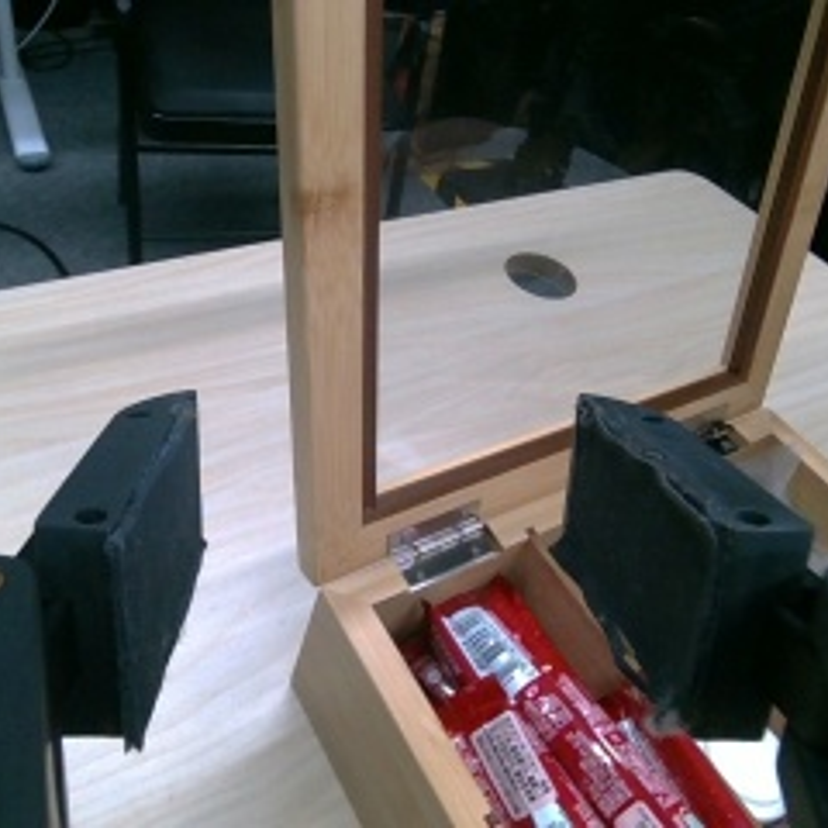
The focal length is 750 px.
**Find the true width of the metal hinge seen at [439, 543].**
1.8 cm

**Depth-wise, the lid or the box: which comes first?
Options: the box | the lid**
the lid

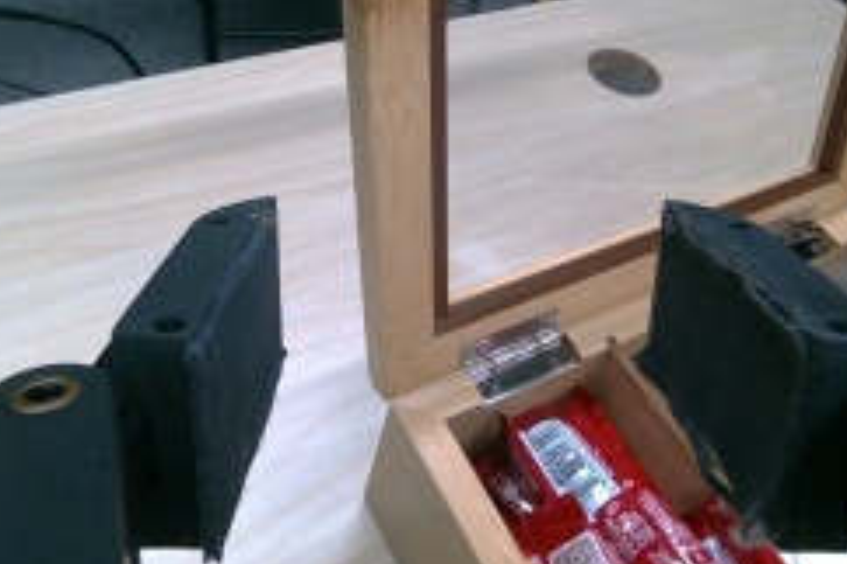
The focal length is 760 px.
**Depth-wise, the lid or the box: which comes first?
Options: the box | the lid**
the lid

